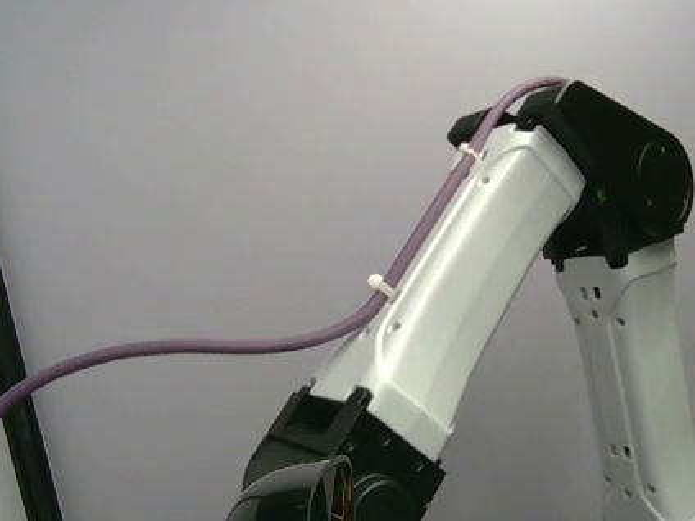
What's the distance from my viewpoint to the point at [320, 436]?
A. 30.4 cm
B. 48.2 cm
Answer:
A
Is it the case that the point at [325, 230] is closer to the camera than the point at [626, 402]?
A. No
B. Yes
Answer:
A
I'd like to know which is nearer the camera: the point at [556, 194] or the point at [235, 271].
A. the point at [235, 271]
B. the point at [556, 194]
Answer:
B
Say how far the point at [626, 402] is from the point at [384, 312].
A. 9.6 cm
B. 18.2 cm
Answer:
B
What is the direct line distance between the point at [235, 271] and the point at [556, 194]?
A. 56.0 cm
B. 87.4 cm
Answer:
A
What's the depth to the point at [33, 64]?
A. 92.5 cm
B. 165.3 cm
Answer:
A
